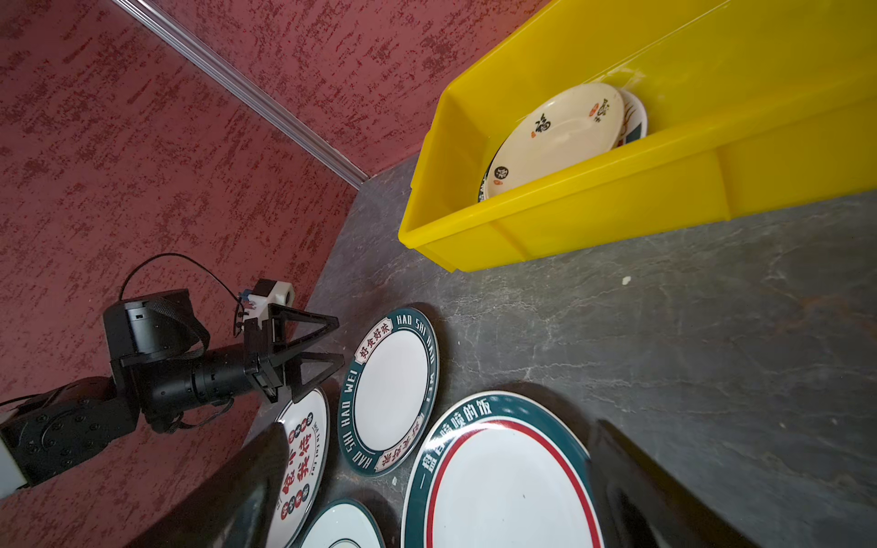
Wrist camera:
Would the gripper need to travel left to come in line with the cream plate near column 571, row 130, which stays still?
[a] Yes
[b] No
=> b
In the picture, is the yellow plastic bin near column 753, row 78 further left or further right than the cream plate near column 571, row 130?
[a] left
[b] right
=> b
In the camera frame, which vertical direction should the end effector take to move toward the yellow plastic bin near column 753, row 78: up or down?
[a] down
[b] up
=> b
